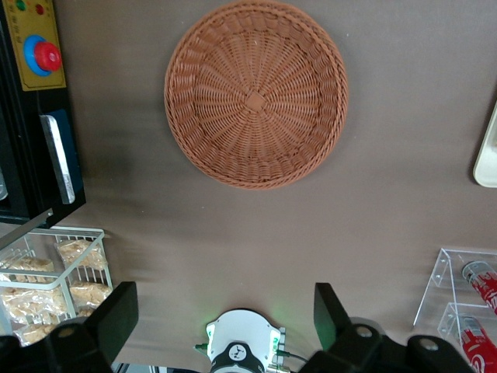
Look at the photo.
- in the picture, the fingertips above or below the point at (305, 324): above
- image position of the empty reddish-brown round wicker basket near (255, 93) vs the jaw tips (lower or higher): higher
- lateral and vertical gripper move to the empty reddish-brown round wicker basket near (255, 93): 2 centimetres to the right, 16 centimetres up
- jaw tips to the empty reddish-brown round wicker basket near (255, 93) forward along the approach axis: 38 centimetres
